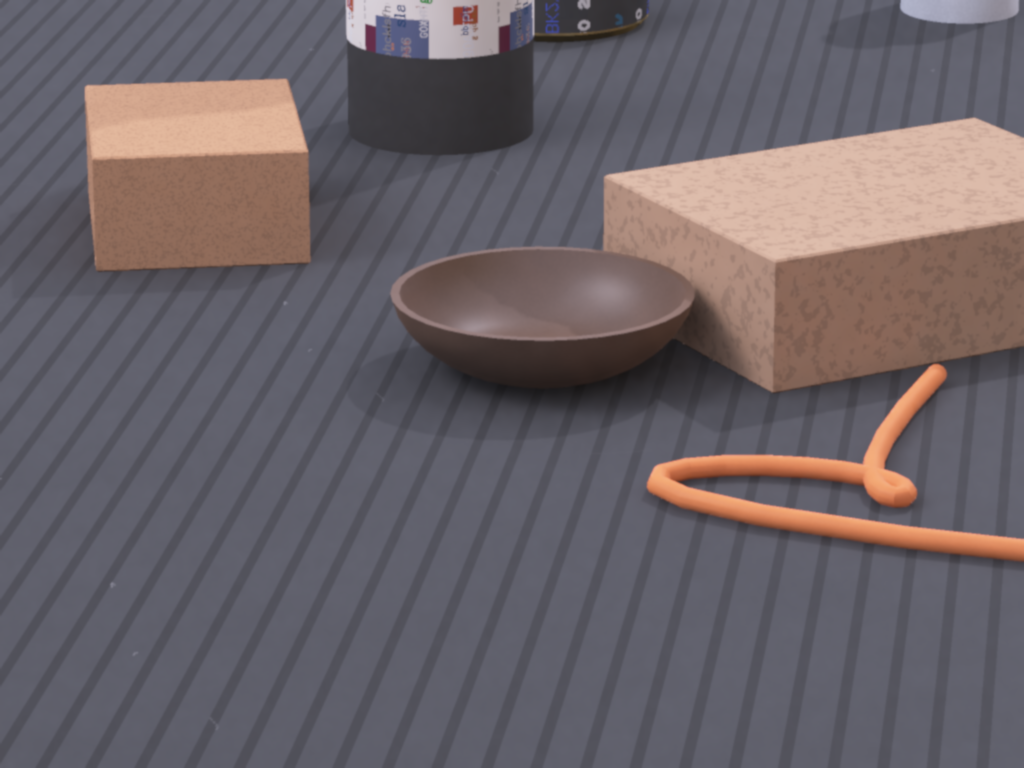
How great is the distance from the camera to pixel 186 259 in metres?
1.528

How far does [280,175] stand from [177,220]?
41mm

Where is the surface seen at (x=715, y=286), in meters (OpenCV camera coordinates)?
(0.069, -0.033, 1.419)

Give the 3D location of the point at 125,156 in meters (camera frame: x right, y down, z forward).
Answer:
(-0.141, -0.083, 1.513)

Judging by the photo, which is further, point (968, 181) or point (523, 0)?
point (523, 0)

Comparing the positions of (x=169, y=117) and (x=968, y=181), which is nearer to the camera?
(x=968, y=181)

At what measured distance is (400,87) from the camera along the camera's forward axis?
65.56 inches

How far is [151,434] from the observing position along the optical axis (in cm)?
136.0

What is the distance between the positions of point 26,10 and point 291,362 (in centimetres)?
51.7

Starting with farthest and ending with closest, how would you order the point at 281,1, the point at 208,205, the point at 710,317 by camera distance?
the point at 281,1 > the point at 208,205 > the point at 710,317

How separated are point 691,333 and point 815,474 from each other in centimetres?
13.5

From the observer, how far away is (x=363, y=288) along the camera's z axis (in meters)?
1.507

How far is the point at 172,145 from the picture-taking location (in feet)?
5.006

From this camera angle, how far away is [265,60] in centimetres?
181.3

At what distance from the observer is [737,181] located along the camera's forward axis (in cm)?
146.8

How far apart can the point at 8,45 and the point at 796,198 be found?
512 mm

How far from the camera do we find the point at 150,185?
151.7 cm
